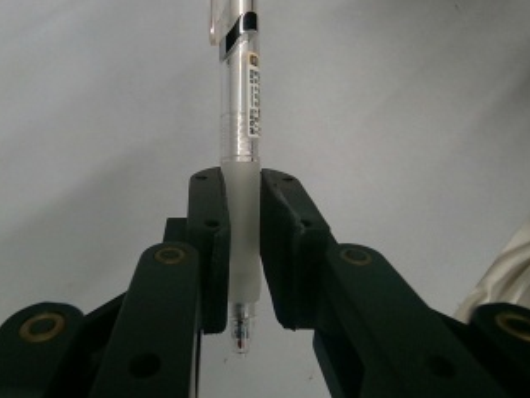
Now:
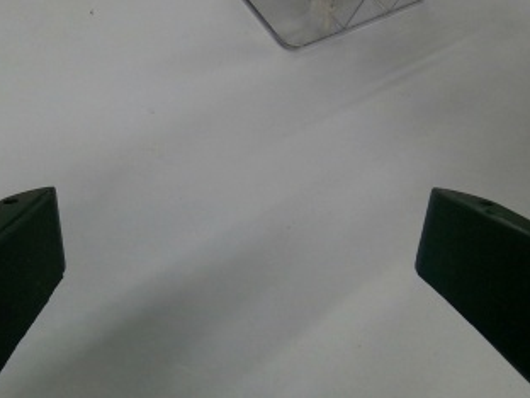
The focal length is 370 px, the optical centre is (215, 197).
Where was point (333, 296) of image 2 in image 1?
[48, 242]
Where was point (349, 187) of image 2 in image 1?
[75, 112]
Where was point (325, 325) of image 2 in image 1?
[36, 273]
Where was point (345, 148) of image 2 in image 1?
[74, 62]
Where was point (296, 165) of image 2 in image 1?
[2, 92]
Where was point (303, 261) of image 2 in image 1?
[9, 208]
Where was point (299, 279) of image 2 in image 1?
[4, 230]
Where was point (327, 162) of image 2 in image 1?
[46, 83]
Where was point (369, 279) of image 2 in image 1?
[94, 217]
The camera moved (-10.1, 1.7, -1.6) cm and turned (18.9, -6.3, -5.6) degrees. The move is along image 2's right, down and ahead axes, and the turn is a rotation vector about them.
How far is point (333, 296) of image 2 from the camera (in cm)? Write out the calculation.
Same point in image 1: (48, 242)
Lens distortion: small
With the camera's turn undone = (48, 242) rotated by (-18.9, 6.3, 5.6) degrees = (73, 354)
Disparity in x = 73 − 333 = -260 px
Pixels from centre = 73 − 215 = -142 px
Depth = (focal length × move right − pixels from centre × move ahead) ÷ disparity = (370 × (-10.1) − (-142) × (-1.6)) ÷ (-260) = (-3737 − 227.2) ÷ (-260) = -3964.2 ÷ (-260) = 15.2 cm
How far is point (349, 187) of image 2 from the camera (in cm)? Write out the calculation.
Same point in image 1: (75, 112)
Lens distortion: small
With the camera's turn undone = (75, 112) rotated by (-18.9, 6.3, 5.6) degrees = (125, 226)
Disparity in x = 125 − 349 = -224 px
Pixels from centre = 125 − 215 = -90 px
Depth = (focal length × move right − pixels from centre × move ahead) ÷ disparity = (370 × (-10.1) − (-90) × (-1.6)) ÷ (-224) = (-3737 − 144) ÷ (-224) = -3881 ÷ (-224) = 17.3 cm
